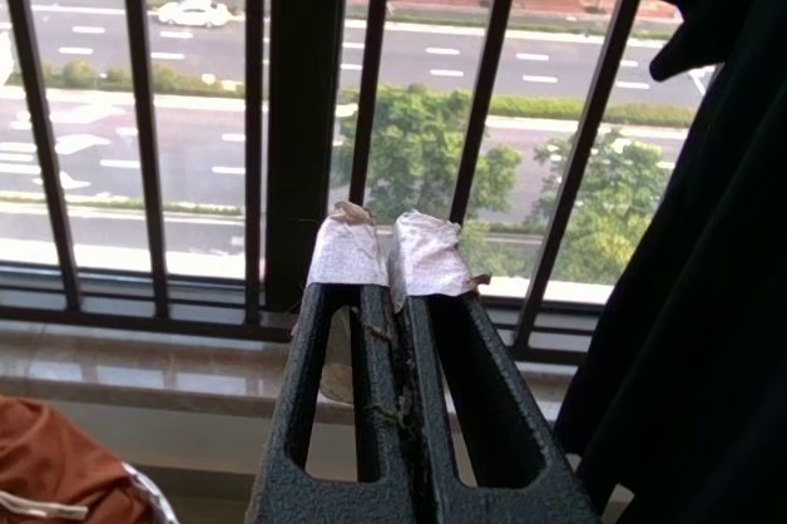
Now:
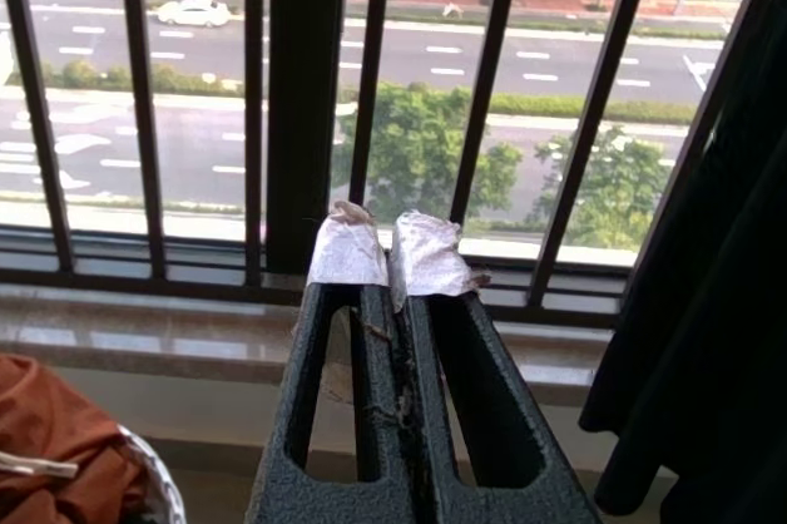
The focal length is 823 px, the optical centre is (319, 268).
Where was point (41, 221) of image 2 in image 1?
[48, 257]
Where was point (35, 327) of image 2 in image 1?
[43, 363]
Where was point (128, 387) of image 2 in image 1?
[132, 422]
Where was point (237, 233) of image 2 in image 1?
[236, 268]
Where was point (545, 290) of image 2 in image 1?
[534, 326]
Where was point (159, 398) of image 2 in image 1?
[163, 431]
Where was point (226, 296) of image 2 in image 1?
[226, 333]
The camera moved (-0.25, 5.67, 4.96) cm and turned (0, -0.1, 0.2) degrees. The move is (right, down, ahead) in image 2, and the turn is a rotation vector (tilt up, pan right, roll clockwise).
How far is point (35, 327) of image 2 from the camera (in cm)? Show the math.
Same point in image 1: (43, 363)
Lens distortion: small
With the camera's turn undone = (43, 363) rotated by (0, 0.1, -0.2) degrees = (45, 364)
Shift in y = 364 - 327 = 37 px
Pixels from centre = 364 - 268 = 96 px
Depth = (focal length * move down - pixels from centre * move ahead) / shift = (823 * 5.67 - 96 * 4.96) / 37 = (4666.41 - 476.16) / 37 = 4190.25 / 37 = 113.2 cm
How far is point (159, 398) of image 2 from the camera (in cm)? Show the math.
Same point in image 1: (163, 431)
Lens distortion: small
With the camera's turn undone = (163, 431) rotated by (0, 0.1, -0.2) degrees = (165, 431)
Shift in y = 431 - 398 = 33 px
Pixels from centre = 431 - 268 = 163 px
Depth = (focal length * move down - pixels from centre * move ahead) / shift = (823 * 5.67 - 163 * 4.96) / 33 = (4666.41 - 808.48) / 33 = 3857.93 / 33 = 116.9 cm
